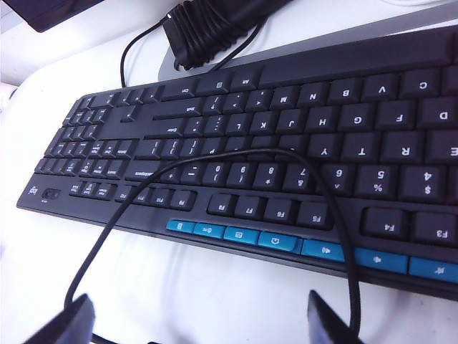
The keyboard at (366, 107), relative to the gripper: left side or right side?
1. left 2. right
2
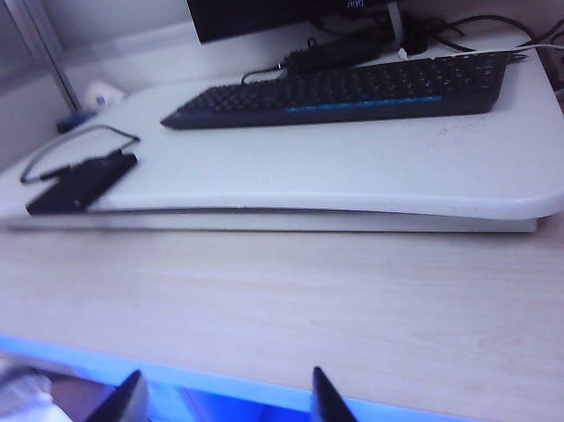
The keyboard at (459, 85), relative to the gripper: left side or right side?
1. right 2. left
1
